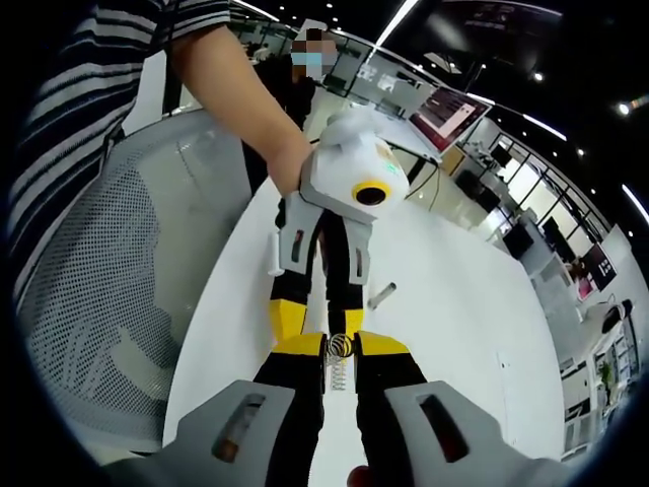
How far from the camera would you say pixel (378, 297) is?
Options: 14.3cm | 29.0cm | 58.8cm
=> 29.0cm
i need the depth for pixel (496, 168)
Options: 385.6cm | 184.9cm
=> 385.6cm
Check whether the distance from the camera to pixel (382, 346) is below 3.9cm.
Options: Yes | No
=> No
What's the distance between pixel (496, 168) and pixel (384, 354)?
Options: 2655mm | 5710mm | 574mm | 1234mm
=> 5710mm
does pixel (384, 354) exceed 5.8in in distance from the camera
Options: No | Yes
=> No
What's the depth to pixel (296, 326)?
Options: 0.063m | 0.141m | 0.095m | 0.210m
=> 0.141m
